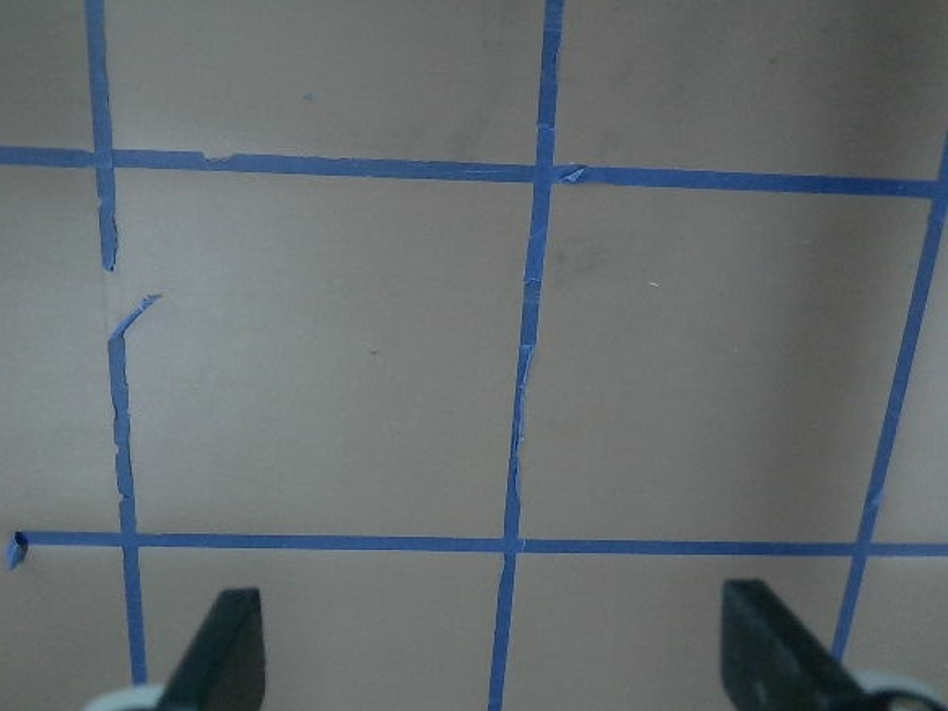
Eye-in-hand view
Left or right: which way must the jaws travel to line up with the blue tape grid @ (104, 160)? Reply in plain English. For alignment with the blue tape grid @ (104, 160), the direction of travel is left.
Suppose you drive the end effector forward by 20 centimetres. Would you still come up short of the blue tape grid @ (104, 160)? yes
